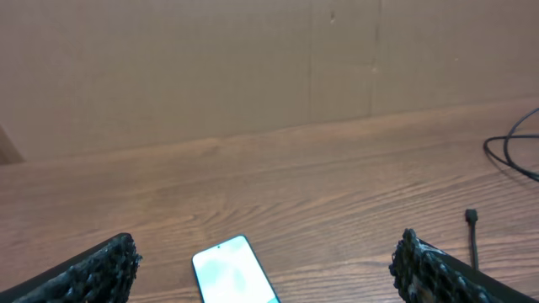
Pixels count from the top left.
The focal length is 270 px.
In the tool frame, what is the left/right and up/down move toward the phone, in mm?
Left 43 mm, down 202 mm.
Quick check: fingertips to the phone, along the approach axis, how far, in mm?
148 mm.
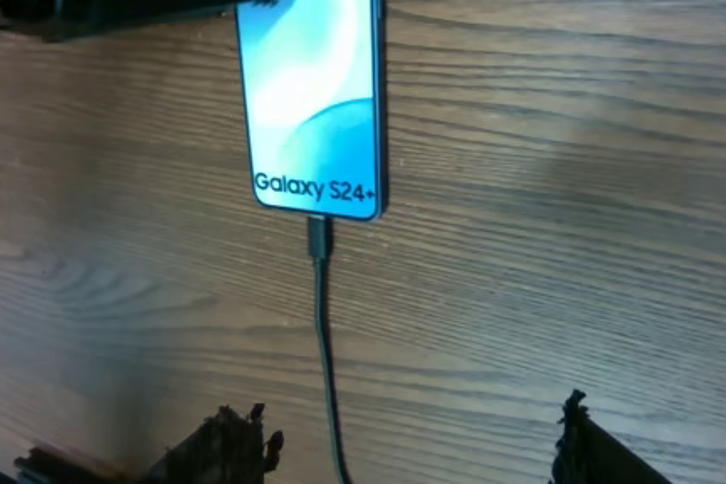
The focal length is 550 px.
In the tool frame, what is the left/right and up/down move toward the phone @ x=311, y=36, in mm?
Left 46 mm, up 55 mm.
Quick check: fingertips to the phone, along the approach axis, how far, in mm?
186 mm.
